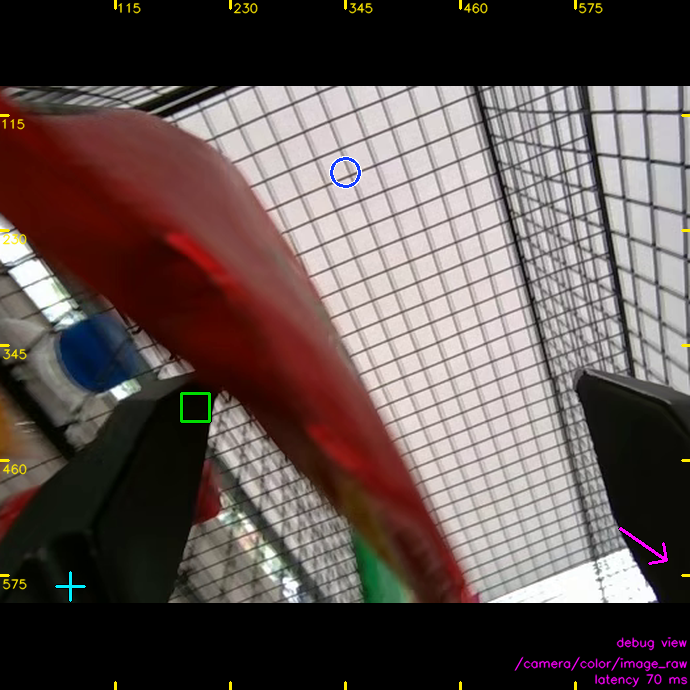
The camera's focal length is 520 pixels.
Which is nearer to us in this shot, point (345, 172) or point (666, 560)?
The nearer one is point (666, 560).
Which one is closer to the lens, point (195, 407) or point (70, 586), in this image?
It looks like point (70, 586) is nearer.
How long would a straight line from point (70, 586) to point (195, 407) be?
About 0.033 meters, straight-line.
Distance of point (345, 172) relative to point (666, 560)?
I'd say 0.623 meters.
